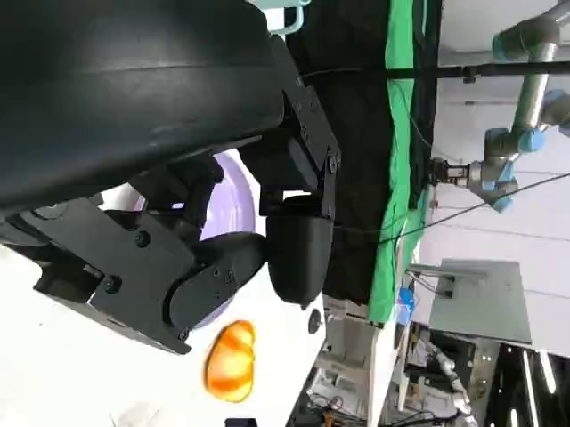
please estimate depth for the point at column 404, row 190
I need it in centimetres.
About 110.0 cm.
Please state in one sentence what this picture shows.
The picture shows a black gripper above a white table holding a purple item and an orange object, with a robot arm and workshop equipment in the background.
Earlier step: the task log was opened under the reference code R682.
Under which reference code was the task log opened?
R682
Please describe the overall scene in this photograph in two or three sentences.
A black robotic gripper extends over a white tabletop, partly covering a round purple item, with a glossy orange and yellow object lying nearby. Beyond the table, black and green material hangs alongside a pale wall. A robot arm with light blue joint covers is visible in the background, and the view appears to be turned on its side.
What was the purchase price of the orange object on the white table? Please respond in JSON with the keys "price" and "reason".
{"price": null, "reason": "The price of the object cannot be determined from the photograph."}
